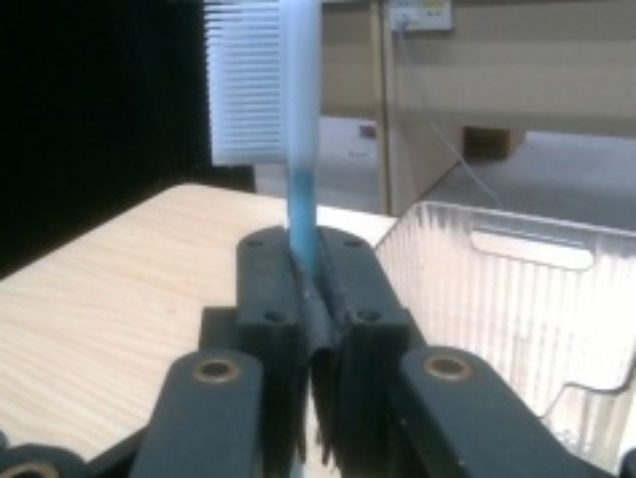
depth at pixel 226,259: 0.50m.
3D dist pixel 95,170 to pixel 586,49: 1.24m.
pixel 481,20 distance to camera: 1.51m.
viewer distance to pixel 277,302: 0.08m.
